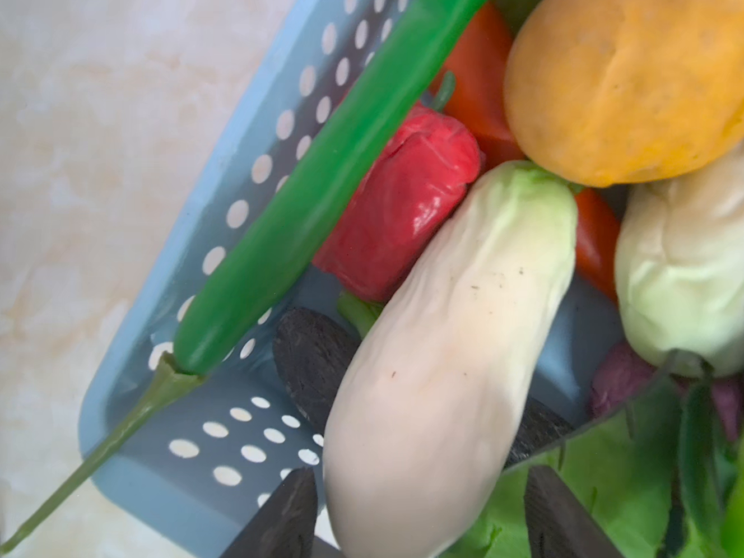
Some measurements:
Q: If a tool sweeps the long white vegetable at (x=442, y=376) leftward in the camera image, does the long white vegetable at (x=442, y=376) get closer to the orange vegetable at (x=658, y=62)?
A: no
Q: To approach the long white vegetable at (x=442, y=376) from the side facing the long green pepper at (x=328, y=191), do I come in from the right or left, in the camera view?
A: left
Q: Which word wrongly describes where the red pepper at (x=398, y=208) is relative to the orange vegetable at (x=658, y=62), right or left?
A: right
